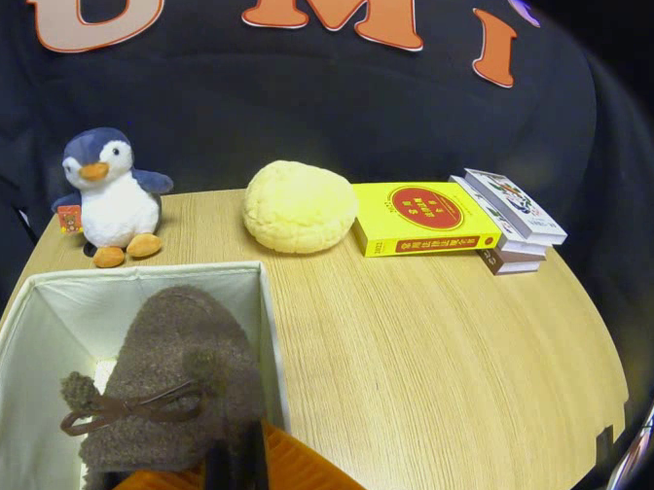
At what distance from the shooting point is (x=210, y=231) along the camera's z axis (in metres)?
0.49

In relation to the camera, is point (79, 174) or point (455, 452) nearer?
point (455, 452)

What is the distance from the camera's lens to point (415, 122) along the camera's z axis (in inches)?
26.16

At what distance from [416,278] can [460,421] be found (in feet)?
0.84

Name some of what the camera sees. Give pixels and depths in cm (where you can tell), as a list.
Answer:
- fuzzy brown shoe (175, 383)
- open cream fabric storage box (15, 393): 11.4 cm

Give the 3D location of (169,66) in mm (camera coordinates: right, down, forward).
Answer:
(-257, -415, 472)

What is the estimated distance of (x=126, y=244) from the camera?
15.89 inches

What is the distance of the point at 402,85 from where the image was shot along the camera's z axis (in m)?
0.59

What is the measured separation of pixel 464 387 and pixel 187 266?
36.2cm

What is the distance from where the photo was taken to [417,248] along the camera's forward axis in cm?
52.1

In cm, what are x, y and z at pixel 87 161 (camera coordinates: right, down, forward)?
(-29.1, -14.1, 31.5)

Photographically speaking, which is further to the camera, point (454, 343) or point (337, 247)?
point (337, 247)

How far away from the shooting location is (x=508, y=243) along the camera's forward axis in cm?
54.2

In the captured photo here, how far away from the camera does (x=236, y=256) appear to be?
456mm

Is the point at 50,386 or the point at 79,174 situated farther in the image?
the point at 79,174

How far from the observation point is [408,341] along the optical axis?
39.1 centimetres

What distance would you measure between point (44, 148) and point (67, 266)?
1.412ft

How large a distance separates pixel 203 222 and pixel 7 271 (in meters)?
0.68
